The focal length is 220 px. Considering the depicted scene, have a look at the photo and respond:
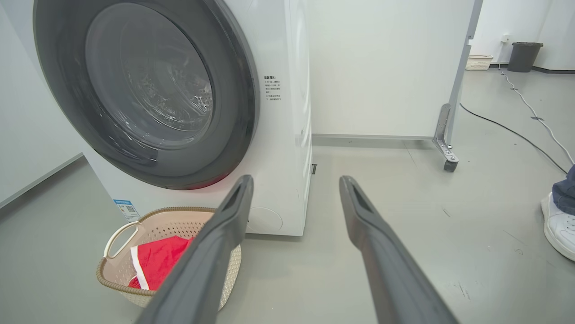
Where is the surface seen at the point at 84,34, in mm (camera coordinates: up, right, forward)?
(280, -399, 415)

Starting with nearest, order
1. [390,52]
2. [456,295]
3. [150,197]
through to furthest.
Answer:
1. [456,295]
2. [150,197]
3. [390,52]

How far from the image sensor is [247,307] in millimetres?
513

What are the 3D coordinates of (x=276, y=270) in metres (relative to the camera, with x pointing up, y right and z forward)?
(-0.251, -0.025, 0.587)

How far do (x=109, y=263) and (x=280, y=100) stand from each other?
50.9 cm

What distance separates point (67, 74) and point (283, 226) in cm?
60.1

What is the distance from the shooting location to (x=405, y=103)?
3.029ft

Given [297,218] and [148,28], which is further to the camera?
[297,218]

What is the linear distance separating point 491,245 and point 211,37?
84.5cm

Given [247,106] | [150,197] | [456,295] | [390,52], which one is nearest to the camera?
[247,106]

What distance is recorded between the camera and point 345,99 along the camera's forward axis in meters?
0.954

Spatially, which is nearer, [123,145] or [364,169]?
[123,145]

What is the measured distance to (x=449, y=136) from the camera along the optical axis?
98.8 centimetres

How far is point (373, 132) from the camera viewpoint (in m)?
1.022

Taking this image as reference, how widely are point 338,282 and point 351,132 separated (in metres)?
0.705

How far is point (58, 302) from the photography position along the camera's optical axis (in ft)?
1.765

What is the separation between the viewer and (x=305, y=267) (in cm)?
58.8

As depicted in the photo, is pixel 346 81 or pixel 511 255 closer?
pixel 511 255

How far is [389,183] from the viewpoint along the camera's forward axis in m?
0.868

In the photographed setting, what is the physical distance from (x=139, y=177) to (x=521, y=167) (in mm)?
1394

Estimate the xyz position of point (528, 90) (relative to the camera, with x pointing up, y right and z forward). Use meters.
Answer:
(0.713, 2.027, 1.713)

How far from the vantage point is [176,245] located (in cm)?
54.1

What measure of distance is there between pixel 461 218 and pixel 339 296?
0.490 metres
